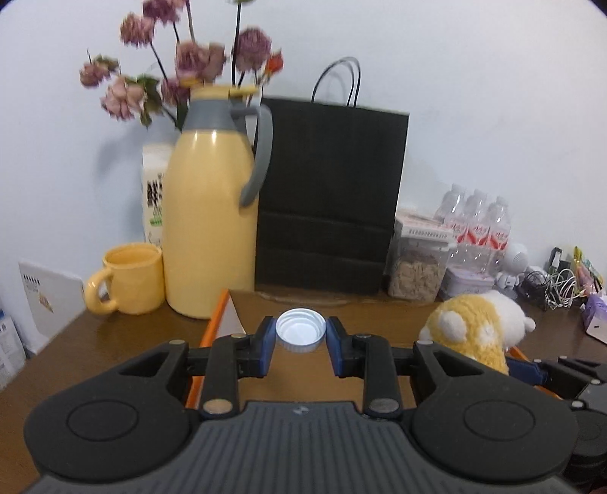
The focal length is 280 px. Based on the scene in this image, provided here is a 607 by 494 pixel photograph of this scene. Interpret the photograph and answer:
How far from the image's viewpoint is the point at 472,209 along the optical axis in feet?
1.77

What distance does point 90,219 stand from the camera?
61.5 cm

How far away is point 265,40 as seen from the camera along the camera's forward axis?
1.061 ft

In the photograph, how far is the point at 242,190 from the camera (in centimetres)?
32.8

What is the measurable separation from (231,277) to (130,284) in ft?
0.48

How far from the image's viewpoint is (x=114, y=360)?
26.2cm

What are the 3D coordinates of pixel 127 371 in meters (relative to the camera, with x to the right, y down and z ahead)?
(-0.056, 0.038, 0.073)

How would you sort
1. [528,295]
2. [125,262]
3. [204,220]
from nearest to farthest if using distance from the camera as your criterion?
[204,220]
[125,262]
[528,295]

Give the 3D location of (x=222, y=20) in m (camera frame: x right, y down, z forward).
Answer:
(-0.174, -0.512, 0.446)

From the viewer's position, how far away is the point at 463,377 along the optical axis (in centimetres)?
6.5

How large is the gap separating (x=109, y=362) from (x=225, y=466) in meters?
0.31

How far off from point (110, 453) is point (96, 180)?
2.540 ft

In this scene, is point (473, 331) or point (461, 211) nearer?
point (473, 331)

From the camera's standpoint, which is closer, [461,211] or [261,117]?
[261,117]

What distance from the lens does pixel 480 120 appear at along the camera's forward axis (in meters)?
0.49

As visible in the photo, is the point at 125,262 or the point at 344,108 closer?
the point at 125,262

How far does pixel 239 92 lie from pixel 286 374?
1.107 ft

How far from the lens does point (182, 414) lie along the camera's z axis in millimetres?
54

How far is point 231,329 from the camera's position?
29.4cm

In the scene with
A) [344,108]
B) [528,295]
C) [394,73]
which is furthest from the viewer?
[528,295]

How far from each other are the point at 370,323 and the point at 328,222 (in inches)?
7.79

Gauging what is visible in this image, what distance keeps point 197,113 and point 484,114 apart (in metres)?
0.59

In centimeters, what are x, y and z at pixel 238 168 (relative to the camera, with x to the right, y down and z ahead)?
(-7.7, -10.5, 33.4)
